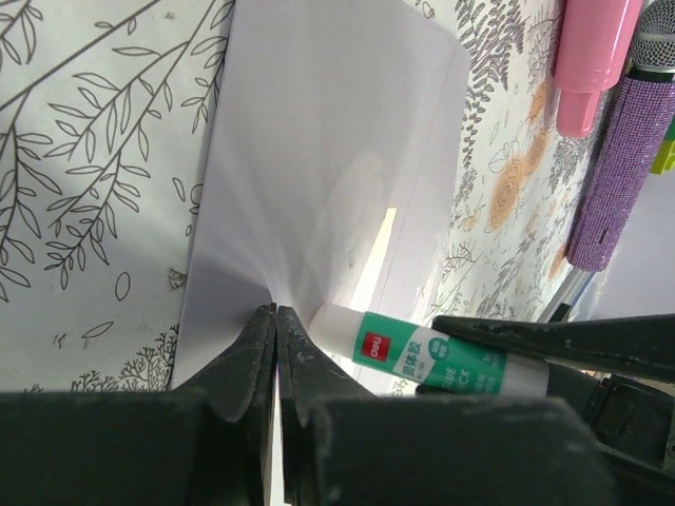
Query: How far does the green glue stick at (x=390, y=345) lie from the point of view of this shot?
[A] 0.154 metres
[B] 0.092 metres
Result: A
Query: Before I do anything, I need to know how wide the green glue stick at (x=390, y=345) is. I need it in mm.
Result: 18 millimetres
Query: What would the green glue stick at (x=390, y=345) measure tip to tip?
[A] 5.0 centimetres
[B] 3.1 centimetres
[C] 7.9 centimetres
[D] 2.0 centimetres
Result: C
